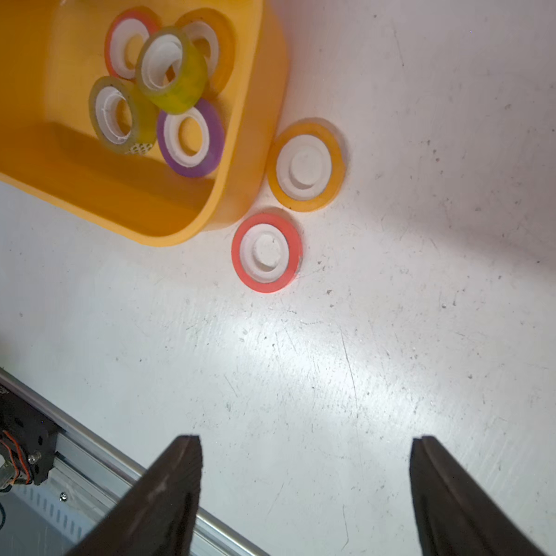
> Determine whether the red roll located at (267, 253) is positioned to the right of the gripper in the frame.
Nope
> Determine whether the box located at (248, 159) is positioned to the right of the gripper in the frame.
Nope
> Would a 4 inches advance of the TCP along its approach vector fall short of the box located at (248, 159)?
Yep
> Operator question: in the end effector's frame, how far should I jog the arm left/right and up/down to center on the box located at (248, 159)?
0.043 metres left; 0.063 metres up
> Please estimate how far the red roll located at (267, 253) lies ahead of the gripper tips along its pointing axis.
0.151 metres
